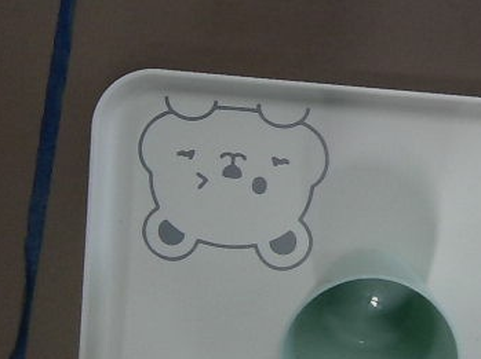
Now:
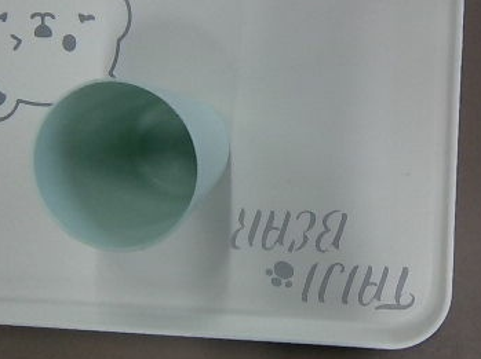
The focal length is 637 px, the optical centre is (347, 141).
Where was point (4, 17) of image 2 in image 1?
[191, 154]
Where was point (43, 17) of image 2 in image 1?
[233, 157]
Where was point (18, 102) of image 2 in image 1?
[197, 242]
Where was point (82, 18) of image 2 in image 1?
[275, 161]
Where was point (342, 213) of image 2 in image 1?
out of view
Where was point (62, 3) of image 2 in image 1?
[256, 145]
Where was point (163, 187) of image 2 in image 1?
[348, 339]
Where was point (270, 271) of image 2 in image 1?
out of view
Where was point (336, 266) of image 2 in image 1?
out of view
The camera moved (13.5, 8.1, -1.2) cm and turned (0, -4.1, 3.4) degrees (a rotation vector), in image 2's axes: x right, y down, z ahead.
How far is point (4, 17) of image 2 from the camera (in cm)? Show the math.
Same point in image 1: (191, 154)
Lens distortion: small
Without the rotation = (191, 154) rotated by (0, 4.1, -3.4) degrees = (240, 162)
Parallax in x = 240 - 4 = 236 px
Pixels from centre = 240 - 347 = -107 px
Depth = (focal length * move right - pixels from centre * move ahead) / parallax = (637 * 13.5 - (-107) * (-1.2)) / 236 = (8599.5 - 128.4) / 236 = 8471.1 / 236 = 35.9 cm
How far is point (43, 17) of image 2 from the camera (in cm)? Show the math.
Same point in image 1: (233, 157)
Lens distortion: small
Without the rotation = (233, 157) rotated by (0, 4.1, -3.4) degrees = (281, 162)
Parallax in x = 281 - 43 = 238 px
Pixels from centre = 281 - 347 = -66 px
Depth = (focal length * move right - pixels from centre * move ahead) / parallax = (637 * 13.5 - (-66) * (-1.2)) / 238 = (8599.5 - 79.2) / 238 = 8520.3 / 238 = 35.8 cm
